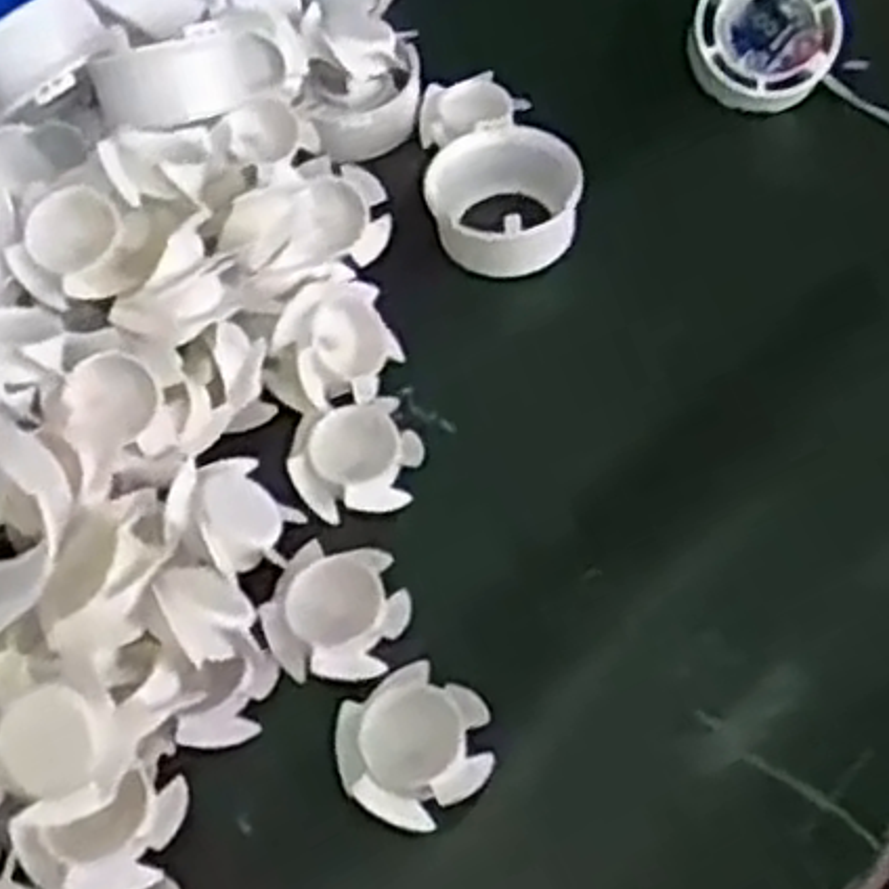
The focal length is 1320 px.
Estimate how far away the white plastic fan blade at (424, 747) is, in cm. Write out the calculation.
Edge pixels: (416, 662), (416, 833)
Actual size ≈ 4.6 cm
Size in the image = 833 - 662 = 171 px
Distance = focal length · actual size / size in the image = 1320 · 4.6 / 171 = 35.5 cm
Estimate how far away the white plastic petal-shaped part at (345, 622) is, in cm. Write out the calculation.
Edge pixels: (260, 613), (411, 613)
Actual size ≈ 4.3 cm
Size in the image = 411 - 260 = 151 px
Distance = focal length · actual size / size in the image = 1320 · 4.3 / 151 = 37.6 cm
